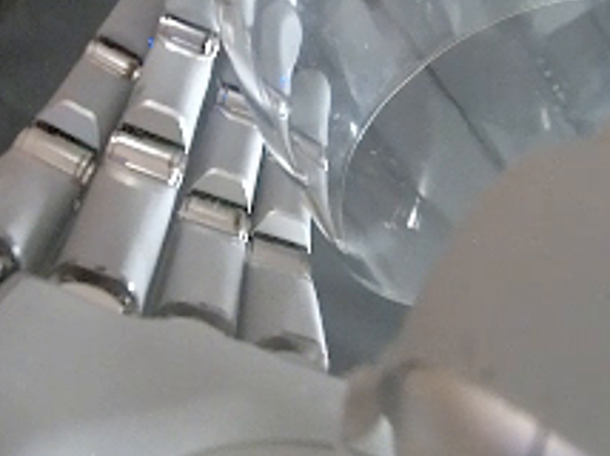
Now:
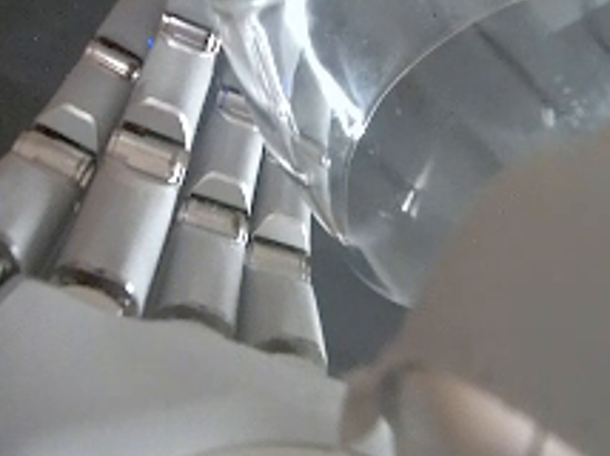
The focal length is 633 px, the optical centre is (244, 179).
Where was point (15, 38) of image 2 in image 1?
[37, 77]
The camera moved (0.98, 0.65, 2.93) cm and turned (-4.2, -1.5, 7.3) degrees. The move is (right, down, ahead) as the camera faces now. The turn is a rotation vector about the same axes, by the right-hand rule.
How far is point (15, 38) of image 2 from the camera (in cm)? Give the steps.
In image 1: (37, 77)
Lens distortion: small, but non-square pixels can throw off triangulation
Estimated depth ≈ 50.3 cm
